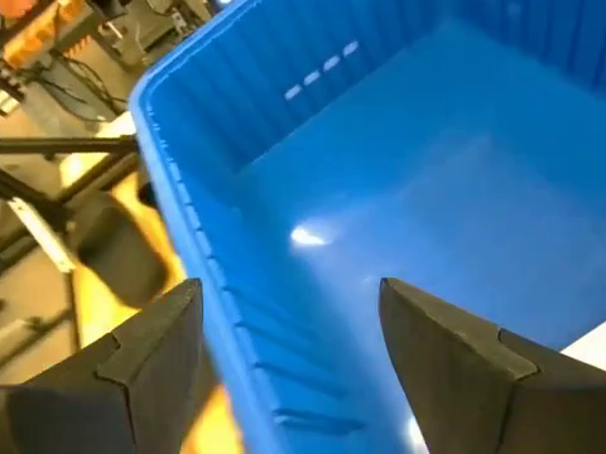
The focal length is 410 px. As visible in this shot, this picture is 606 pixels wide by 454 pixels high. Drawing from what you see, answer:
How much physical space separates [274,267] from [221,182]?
0.130 metres

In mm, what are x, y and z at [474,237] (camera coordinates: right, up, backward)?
(173, -11, -437)

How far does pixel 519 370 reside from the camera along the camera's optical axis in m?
0.065

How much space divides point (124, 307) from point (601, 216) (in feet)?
1.908

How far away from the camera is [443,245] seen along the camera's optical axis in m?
0.446

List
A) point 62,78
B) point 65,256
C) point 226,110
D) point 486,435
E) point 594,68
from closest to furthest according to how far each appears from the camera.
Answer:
point 486,435 → point 594,68 → point 226,110 → point 65,256 → point 62,78

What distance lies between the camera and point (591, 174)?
1.386 ft

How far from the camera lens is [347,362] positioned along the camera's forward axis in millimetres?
425

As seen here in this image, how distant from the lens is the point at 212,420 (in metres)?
0.457

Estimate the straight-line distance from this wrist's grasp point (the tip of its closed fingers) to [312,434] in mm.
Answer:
191

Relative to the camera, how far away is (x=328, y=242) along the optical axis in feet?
1.643

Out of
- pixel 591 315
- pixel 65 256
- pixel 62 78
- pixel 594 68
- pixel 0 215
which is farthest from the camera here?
pixel 0 215

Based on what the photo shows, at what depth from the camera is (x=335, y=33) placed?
1.743ft

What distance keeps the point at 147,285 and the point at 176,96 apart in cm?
25.8

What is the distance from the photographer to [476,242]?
1.422 ft

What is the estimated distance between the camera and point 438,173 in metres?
0.487

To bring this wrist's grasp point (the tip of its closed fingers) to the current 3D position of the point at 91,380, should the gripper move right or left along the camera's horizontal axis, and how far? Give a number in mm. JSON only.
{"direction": "left", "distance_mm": 29}

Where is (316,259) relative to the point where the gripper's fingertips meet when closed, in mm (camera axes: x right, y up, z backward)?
(15, -20, -388)

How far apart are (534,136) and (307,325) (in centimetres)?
31.6

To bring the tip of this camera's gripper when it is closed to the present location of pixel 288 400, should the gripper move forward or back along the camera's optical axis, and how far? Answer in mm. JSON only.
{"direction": "forward", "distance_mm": 151}

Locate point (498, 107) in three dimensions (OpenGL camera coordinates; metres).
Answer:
(0.223, 0.138, -0.495)

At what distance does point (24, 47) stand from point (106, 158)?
1182 millimetres

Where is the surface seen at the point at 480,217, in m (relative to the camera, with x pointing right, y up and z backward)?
(0.182, 0.010, -0.444)

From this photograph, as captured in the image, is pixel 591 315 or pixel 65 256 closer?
pixel 591 315

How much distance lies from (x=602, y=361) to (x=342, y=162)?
1.113 feet

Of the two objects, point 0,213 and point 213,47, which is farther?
point 0,213

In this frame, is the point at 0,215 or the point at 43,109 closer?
the point at 43,109
